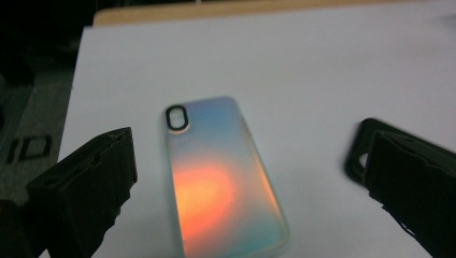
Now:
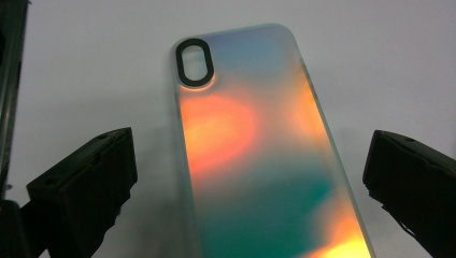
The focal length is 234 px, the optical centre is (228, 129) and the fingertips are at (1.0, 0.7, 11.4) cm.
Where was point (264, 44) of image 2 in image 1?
[220, 107]
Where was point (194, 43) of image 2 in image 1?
[177, 106]
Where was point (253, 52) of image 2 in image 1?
[213, 111]
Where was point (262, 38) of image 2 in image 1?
[219, 104]
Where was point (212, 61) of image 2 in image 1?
[187, 116]
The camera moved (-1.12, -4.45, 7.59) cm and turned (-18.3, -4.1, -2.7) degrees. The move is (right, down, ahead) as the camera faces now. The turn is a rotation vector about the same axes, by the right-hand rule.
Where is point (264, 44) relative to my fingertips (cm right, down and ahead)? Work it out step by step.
Match in image 1: (220, 107)
Lens distortion: small
With the camera's turn undone = (220, 107) rotated by (18.3, 4.1, 2.7) degrees = (240, 26)
Parallax in x = 240 - 264 = -24 px
Pixels from centre = 240 - 228 = 12 px
Depth = (focal length * move right - pixels from centre * move ahead) / parallax = (234 * (-1.12) - 12 * 7.59) / (-24) = (-262.08 - 91.08) / (-24) = -353.16 / (-24) = 14.7 cm
Right of the camera = (x - centre x) * depth / focal length = (264 - 228) * 14.7 / 234 = 2.3 cm
Down from the camera = (y - centre y) * depth / focal length = (44 - 129) * 14.7 / 234 = -5.3 cm
Offset = (right, down, depth) - fingertips = (2.3, -5.3, 14.7) - (1.0, 0.7, 11.4) = (1.3, -6.0, 3.3) cm
Between the fingers? no
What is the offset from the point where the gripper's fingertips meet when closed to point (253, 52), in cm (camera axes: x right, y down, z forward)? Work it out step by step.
Match in image 1: (213, 111)
Lens distortion: small
With the camera's turn undone = (213, 111) rotated by (18.3, 4.1, 2.7) degrees = (232, 31)
Parallax in x = 232 - 253 = -21 px
Pixels from centre = 232 - 228 = 4 px
Depth = (focal length * move right - pixels from centre * move ahead) / parallax = (234 * (-1.12) - 4 * 7.59) / (-21) = (-262.08 - 30.36) / (-21) = -292.44 / (-21) = 13.9 cm
Right of the camera = (x - centre x) * depth / focal length = (253 - 228) * 13.9 / 234 = 1.5 cm
Down from the camera = (y - centre y) * depth / focal length = (52 - 129) * 13.9 / 234 = -4.6 cm
Offset = (right, down, depth) - fingertips = (1.5, -4.6, 13.9) - (1.0, 0.7, 11.4) = (0.5, -5.3, 2.5) cm
Between the fingers? no
